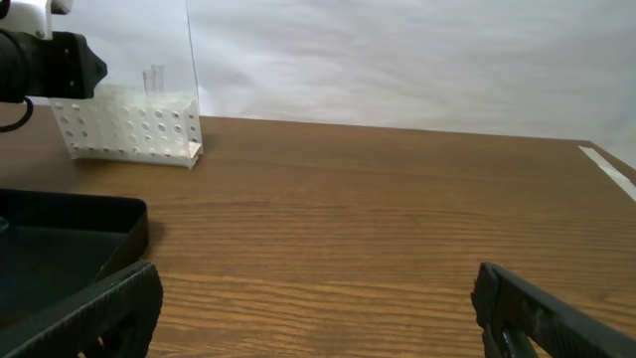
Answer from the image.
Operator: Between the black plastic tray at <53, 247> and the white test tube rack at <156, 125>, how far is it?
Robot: 18.9cm.
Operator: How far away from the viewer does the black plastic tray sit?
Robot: 32.2cm.
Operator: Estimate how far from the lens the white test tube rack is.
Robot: 43.9cm.
